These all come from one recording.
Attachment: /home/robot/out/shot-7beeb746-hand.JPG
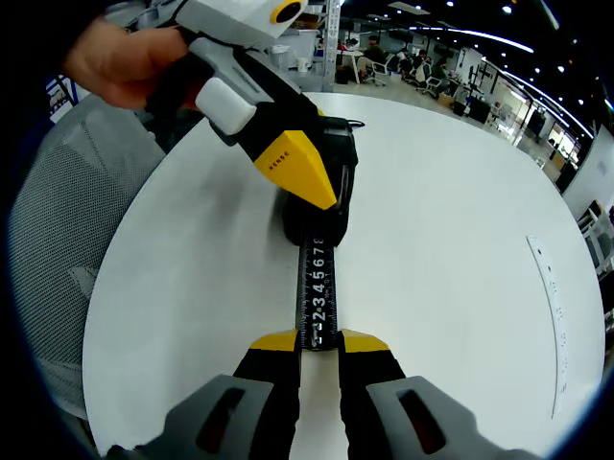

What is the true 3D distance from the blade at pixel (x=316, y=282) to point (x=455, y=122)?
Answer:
593 mm.
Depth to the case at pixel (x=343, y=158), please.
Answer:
121 mm.
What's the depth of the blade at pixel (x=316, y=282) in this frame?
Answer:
127 mm.
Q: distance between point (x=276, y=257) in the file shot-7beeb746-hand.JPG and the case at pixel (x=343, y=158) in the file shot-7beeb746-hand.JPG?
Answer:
92 mm.
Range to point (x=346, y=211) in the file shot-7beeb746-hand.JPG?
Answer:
142 mm.
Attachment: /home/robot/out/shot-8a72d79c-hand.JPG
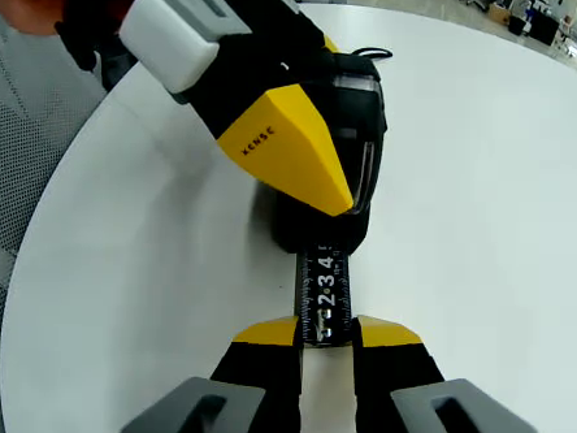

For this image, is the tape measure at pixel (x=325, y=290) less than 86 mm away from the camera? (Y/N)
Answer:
N.
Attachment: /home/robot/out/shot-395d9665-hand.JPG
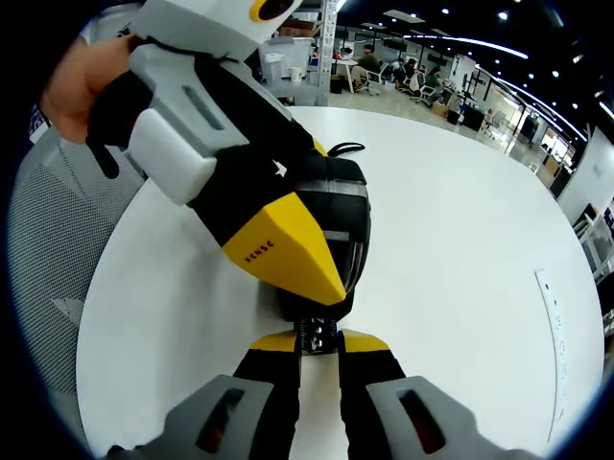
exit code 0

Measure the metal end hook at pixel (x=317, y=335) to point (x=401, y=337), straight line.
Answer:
65 mm.
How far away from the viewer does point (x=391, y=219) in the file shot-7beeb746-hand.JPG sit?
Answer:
188 mm.
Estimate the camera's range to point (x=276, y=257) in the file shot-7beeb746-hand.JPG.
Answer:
162 mm.
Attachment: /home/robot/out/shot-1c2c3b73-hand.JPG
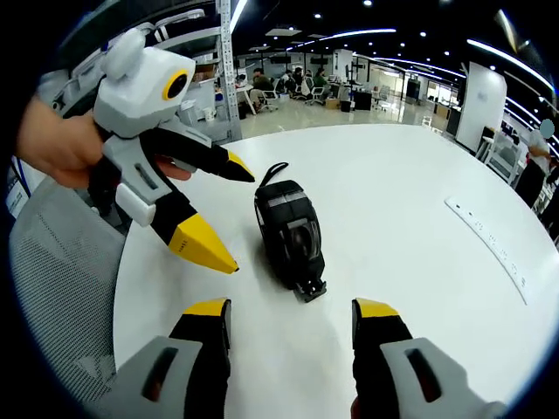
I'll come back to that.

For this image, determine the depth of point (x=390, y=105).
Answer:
4131 mm.
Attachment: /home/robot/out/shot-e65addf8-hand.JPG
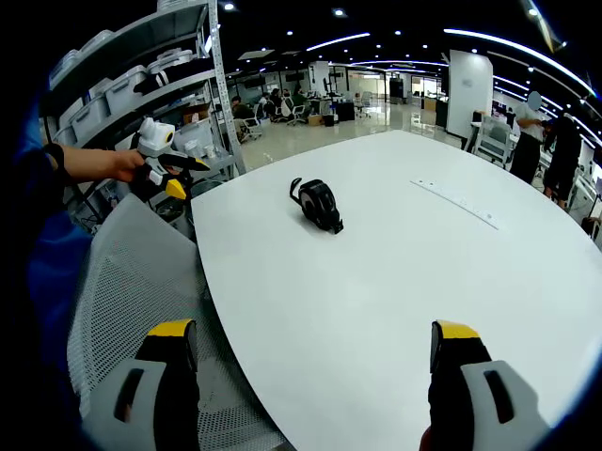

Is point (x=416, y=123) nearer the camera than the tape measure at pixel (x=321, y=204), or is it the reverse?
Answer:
The tape measure at pixel (x=321, y=204).
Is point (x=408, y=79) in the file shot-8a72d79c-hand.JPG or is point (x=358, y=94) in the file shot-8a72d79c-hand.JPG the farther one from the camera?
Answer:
Point (x=408, y=79) in the file shot-8a72d79c-hand.JPG.
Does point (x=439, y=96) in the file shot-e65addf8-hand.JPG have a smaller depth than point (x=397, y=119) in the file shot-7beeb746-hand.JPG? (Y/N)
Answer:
N.
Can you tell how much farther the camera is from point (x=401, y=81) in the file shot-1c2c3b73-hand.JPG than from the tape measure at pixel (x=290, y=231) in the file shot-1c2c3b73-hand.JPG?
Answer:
3802 mm.
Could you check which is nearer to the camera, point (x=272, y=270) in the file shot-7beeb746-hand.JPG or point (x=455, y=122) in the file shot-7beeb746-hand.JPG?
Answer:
Point (x=272, y=270) in the file shot-7beeb746-hand.JPG.
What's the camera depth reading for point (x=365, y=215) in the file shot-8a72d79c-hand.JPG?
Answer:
127 mm.
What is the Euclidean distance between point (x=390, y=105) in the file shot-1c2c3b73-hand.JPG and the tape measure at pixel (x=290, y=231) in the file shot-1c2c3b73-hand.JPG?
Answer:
5971 mm.
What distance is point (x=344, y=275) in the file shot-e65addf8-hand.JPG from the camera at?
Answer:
310 mm.
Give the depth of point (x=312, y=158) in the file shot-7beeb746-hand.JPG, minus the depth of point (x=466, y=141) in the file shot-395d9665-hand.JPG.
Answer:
-290 mm.
